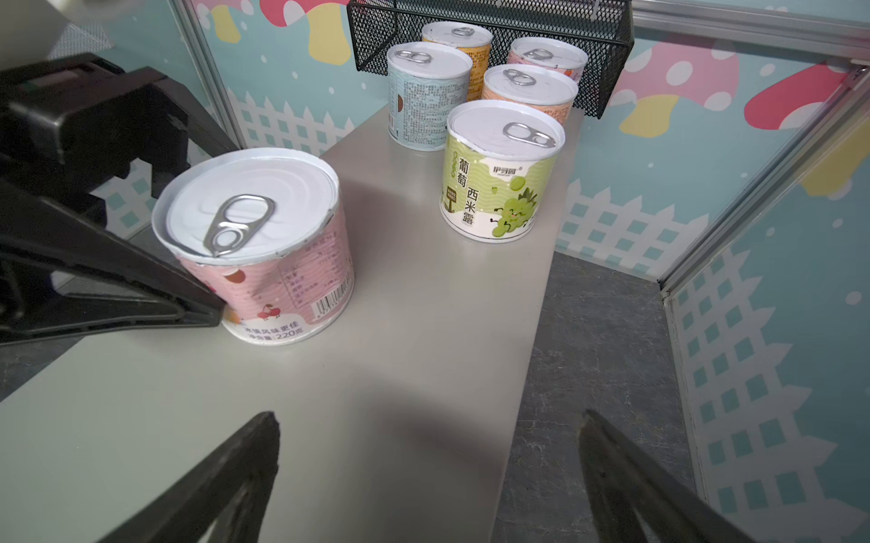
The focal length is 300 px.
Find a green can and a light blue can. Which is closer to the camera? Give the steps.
Green can: pixel (505, 140), depth ≈ 18.8 cm
Light blue can: pixel (427, 69), depth ≈ 25.3 cm
Depths: 18.8 < 25.3
Closer: green can
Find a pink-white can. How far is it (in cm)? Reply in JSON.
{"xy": [249, 216], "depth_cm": 12.6}
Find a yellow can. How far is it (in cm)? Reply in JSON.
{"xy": [463, 36], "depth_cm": 32.0}
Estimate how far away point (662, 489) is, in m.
0.063
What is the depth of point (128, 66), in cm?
63.8
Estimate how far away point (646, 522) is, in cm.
6.6
